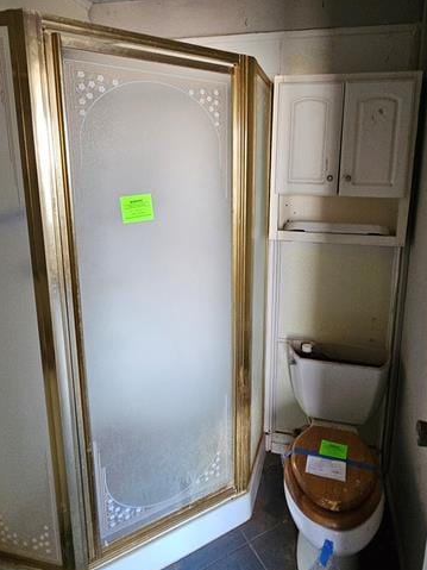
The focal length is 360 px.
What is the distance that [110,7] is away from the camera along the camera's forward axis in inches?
68.1

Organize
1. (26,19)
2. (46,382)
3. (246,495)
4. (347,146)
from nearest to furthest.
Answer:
1. (26,19)
2. (46,382)
3. (347,146)
4. (246,495)

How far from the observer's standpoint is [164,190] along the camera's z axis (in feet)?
3.99

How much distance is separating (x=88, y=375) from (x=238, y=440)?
755 mm

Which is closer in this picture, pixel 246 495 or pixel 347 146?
pixel 347 146

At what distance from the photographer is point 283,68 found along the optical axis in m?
1.58

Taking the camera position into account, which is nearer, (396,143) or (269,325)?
(396,143)

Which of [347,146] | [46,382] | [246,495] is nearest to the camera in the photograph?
[46,382]

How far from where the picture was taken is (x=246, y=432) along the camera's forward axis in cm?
168

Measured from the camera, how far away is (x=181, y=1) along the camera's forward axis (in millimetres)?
1624

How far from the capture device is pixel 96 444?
1351mm

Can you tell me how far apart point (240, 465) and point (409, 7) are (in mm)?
2140

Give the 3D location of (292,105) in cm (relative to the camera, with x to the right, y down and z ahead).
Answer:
(35, -80, 147)

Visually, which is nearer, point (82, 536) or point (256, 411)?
point (82, 536)

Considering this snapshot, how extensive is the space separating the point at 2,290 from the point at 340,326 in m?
1.45

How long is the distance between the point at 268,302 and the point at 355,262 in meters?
0.49

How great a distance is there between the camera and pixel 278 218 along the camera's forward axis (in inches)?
67.6

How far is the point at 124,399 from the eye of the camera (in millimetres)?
1366

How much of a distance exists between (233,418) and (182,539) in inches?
19.7

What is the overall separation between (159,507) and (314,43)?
210cm

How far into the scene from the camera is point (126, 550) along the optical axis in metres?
1.50

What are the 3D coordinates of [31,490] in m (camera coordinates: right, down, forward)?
(-0.61, 0.68, 1.37)

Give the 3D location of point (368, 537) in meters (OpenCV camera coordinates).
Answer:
(0.53, 0.84, 1.27)
